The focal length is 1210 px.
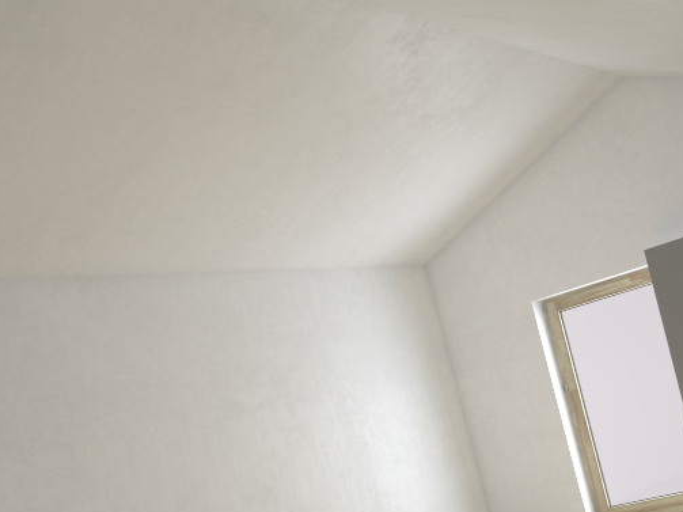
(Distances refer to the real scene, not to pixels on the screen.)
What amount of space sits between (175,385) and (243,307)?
3.29ft

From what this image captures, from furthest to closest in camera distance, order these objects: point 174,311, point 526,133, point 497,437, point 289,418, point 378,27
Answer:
point 497,437 > point 526,133 > point 289,418 > point 174,311 > point 378,27

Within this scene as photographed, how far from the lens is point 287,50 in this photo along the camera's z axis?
7237mm

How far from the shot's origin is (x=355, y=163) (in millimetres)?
8843

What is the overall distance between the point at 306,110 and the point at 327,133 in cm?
43

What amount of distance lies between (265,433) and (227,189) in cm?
189

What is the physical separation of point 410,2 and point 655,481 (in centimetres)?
509

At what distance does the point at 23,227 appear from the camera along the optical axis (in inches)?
288

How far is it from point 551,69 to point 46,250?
3.95 meters

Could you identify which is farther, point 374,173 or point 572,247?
point 572,247

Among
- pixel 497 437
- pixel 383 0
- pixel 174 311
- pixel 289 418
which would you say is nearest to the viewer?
pixel 383 0

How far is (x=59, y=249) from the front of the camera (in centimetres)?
772

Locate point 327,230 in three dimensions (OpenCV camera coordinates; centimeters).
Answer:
(-10, -19, 953)

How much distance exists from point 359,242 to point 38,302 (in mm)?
3024

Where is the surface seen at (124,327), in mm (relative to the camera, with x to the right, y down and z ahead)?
(-1421, 488, 8262)

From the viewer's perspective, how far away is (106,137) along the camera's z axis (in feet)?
23.0

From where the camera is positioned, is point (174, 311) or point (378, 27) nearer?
point (378, 27)

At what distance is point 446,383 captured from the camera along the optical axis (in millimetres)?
10986

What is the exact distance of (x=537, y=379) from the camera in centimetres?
1060

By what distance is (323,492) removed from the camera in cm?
925

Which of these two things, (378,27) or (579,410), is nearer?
(378,27)

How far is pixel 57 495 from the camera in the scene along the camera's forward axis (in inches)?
292

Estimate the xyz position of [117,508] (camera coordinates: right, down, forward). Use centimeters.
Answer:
(-142, 159, 773)
